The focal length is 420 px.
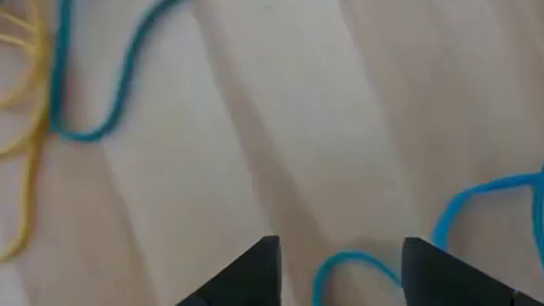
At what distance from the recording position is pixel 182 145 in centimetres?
14.3

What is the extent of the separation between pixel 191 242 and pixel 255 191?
2.7 cm

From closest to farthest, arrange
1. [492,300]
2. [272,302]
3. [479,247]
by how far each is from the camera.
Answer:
[492,300] → [272,302] → [479,247]

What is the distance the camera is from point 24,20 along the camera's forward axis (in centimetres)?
15.4

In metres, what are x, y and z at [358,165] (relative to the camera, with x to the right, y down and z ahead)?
(0.028, 0.004, 0.134)

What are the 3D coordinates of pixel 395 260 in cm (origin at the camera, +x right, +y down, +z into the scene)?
(3.9, 3.4, 13.0)

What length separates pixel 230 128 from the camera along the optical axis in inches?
5.56

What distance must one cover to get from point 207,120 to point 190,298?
7.9 centimetres

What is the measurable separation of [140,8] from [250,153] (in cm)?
6.2

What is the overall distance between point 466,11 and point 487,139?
0.136 ft

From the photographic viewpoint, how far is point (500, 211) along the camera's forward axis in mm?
126

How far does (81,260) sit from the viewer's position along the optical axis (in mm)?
145

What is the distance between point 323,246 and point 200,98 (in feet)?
0.206

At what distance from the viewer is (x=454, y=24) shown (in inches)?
5.24

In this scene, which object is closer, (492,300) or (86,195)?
(492,300)

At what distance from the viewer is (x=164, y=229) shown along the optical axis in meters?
0.142

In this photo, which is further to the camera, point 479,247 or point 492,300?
point 479,247

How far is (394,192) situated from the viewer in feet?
0.432

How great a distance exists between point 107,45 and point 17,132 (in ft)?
0.143

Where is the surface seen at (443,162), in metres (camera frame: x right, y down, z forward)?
(0.054, 0.003, 0.130)

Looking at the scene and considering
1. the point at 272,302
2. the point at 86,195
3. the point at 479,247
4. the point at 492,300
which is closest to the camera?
the point at 492,300

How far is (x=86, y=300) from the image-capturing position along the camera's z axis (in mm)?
144

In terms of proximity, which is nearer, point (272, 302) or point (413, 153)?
point (272, 302)
